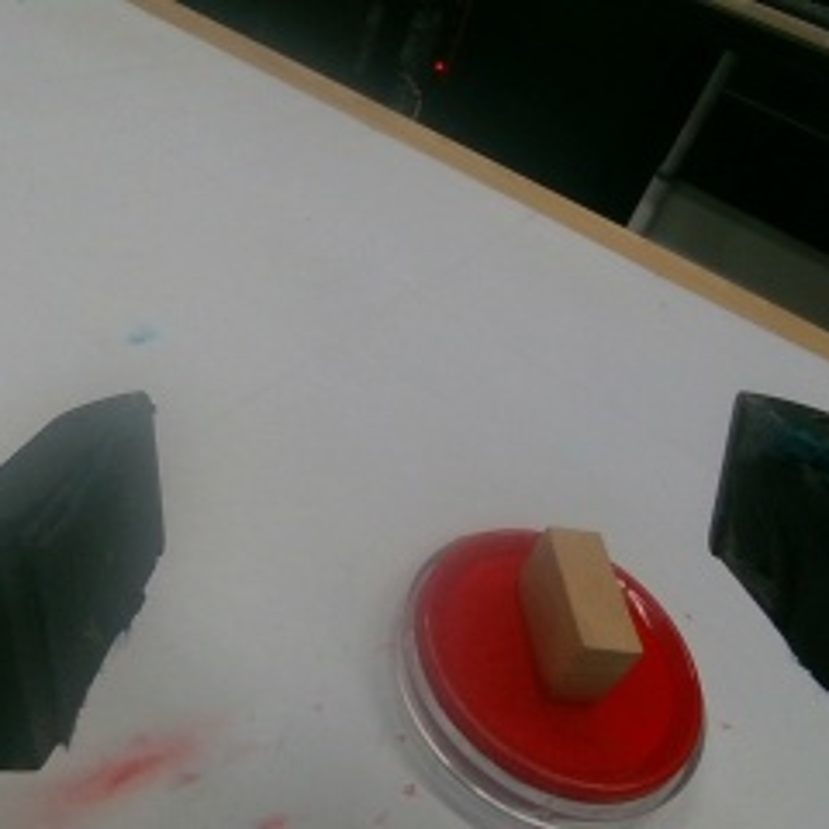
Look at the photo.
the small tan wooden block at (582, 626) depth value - 16 centimeters
